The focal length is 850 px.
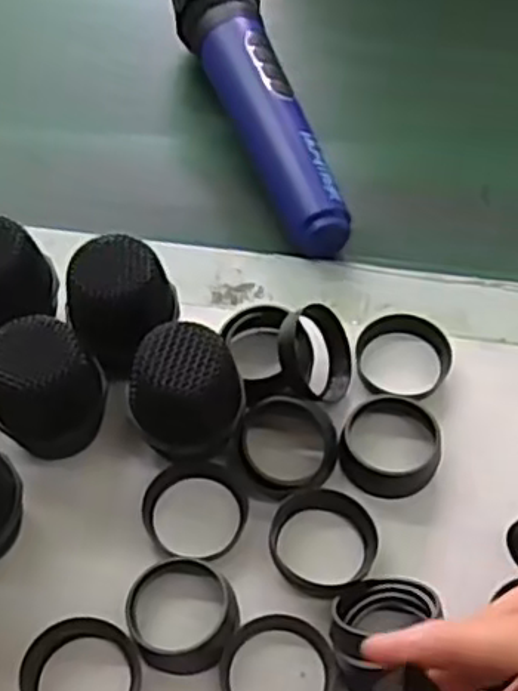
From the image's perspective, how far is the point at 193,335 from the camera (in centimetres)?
34.0

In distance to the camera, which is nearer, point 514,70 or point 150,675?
point 150,675

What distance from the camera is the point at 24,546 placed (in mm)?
353

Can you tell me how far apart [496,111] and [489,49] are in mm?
45

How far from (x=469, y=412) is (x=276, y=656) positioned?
0.14 m

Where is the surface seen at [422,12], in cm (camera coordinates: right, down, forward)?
(12.0, -24.2, 65.6)

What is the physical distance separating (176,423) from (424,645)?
0.486 ft

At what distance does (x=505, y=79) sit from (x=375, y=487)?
0.40 m

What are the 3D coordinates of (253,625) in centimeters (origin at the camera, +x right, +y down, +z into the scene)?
(-0.2, 11.1, 32.8)

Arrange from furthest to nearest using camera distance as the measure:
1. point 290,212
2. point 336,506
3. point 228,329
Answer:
point 290,212 → point 228,329 → point 336,506

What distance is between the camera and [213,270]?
0.43 m

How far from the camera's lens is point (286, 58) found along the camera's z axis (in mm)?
643

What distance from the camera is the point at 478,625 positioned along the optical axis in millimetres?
224

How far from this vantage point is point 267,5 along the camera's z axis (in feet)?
2.09

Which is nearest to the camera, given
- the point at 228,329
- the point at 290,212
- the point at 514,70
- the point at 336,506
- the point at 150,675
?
the point at 150,675

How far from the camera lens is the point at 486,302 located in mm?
424

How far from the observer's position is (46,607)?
33.7 cm

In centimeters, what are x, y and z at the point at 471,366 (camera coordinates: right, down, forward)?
(10.0, 1.0, 40.3)

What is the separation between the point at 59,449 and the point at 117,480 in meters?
0.03

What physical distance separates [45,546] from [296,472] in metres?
0.11

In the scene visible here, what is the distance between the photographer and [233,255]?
44.1 centimetres

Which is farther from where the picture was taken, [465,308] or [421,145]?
[421,145]
